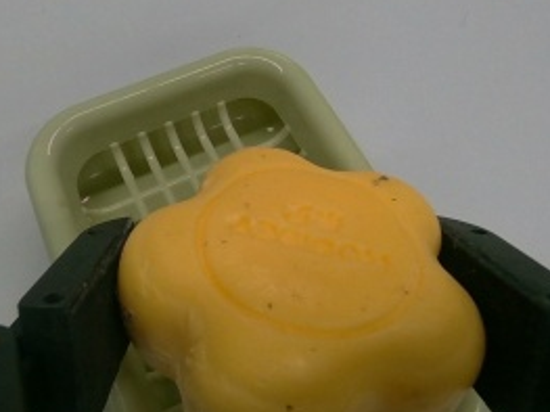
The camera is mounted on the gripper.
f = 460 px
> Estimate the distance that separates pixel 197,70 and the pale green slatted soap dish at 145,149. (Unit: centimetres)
2.8
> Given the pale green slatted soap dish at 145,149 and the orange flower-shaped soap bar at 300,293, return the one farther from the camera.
pale green slatted soap dish
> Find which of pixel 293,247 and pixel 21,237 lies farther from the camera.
pixel 21,237
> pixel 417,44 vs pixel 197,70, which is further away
pixel 417,44
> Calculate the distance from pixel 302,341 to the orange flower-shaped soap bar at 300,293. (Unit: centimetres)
0.7
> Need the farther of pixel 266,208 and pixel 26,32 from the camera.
pixel 26,32
